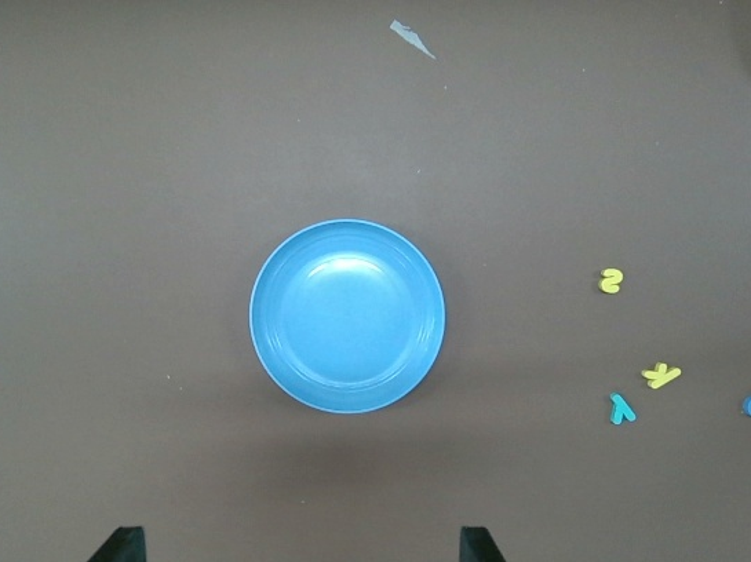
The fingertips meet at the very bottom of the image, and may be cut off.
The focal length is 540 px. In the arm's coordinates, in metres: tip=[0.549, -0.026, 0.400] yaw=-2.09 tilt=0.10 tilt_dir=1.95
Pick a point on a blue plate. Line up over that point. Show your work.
Blue plate: at (347, 317)
Going straight down, the gripper lands at: (351, 333)
Offset right in the picture ≈ -0.003 m
Offset up in the picture ≈ 0.017 m
Picture right, in the arm's axes = (cos(yaw), sin(yaw)) = (cos(-2.09), sin(-2.09)) = (-0.496, -0.868)
Picture up, in the arm's axes = (-sin(yaw), cos(yaw)) = (0.868, -0.496)
Move = offset right × picture right + offset up × picture up = -0.003 × (-0.496, -0.868) + 0.017 × (0.868, -0.496) = (0.016, -0.006) m
Goal = tip + move = (0.549, -0.026) + (0.016, -0.006) = (0.565, -0.032) m
Distance to move = √(0.016² + (-0.006)²) = 0.017 m
Already lined up (within 0.02 m)? 0.017 < 0.02, so yes
